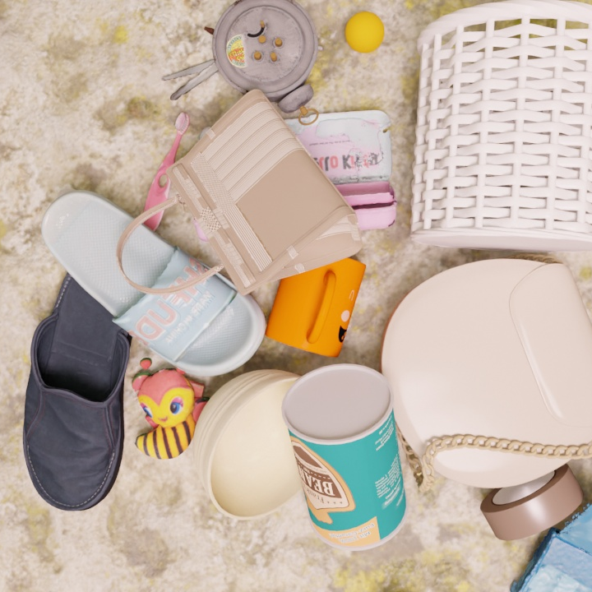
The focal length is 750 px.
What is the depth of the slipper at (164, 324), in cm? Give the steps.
Edges: (42, 217), (252, 356)
Real size across the line of sight: about 24.1 cm
Size in the image = sqrt((252 - 42)^2 + (356 - 217)^2) = 252 px
Distance = focal length * real size / size in the image = 750 * 24.1 / 252 = 71.7 cm
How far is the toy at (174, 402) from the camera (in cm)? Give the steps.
Edges: (150, 358), (150, 456)
Real size across the line of sight: about 10.1 cm
Size in the image = 456 - 358 = 98 px
Distance = focal length * real size / size in the image = 750 * 10.1 / 98 = 77.3 cm
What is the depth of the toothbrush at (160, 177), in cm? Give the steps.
Edges: (182, 112), (149, 227)
Real size across the line of sight: about 12.7 cm
Size in the image = sqrt((182 - 149)^2 + (227 - 112)^2) = 120 px
Distance = focal length * real size / size in the image = 750 * 12.7 / 120 = 79.4 cm
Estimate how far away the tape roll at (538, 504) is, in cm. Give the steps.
Edges: (487, 521), (580, 488)
Real size across the line of sight: about 9.5 cm
Size in the image = sqrt((580 - 487)^2 + (521 - 488)^2) = 99 px
Distance = focal length * real size / size in the image = 750 * 9.5 / 99 = 72.0 cm
